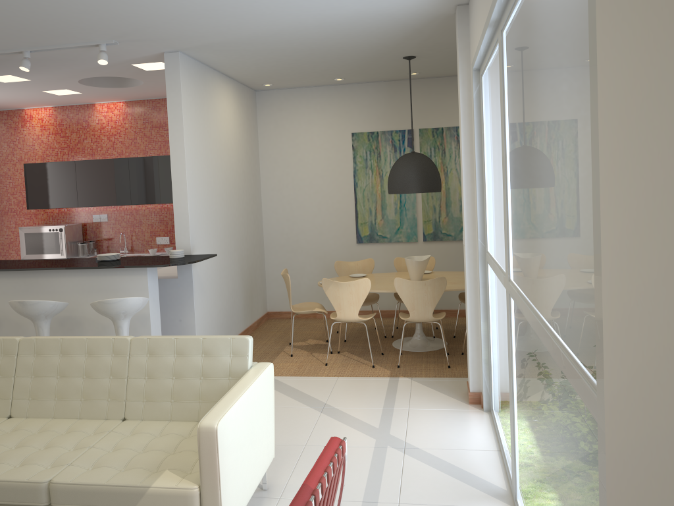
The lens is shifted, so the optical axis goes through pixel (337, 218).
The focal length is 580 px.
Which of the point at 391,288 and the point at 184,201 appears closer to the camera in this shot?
the point at 184,201

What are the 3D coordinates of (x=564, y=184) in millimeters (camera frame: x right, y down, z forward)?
(694, -105, 1779)

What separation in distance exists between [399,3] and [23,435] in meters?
3.89

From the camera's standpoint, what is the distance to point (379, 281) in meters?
6.58

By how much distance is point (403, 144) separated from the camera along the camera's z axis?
7779 mm

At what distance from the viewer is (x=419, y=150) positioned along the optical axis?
25.5 ft

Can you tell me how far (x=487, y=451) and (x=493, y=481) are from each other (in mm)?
392

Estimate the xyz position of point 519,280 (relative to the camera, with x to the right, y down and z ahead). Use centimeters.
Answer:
(88, 30, 281)

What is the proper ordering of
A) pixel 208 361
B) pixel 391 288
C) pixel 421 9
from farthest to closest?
1. pixel 391 288
2. pixel 421 9
3. pixel 208 361

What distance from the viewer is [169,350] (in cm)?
362

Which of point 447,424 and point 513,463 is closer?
point 513,463

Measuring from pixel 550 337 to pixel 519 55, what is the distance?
125 centimetres

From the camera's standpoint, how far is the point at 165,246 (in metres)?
8.44

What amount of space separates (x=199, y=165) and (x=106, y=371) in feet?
9.23

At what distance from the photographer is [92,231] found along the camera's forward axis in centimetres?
861

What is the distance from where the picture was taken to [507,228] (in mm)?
3138

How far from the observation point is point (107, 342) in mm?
3694

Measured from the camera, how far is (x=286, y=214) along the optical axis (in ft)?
26.6

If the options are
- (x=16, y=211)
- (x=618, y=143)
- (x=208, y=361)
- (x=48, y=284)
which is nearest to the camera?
(x=618, y=143)

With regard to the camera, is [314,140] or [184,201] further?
[314,140]

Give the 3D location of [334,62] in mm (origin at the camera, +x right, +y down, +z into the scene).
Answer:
(-33, -1738, 6486)

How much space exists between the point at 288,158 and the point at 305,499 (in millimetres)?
6435

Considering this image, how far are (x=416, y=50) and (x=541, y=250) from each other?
432 centimetres
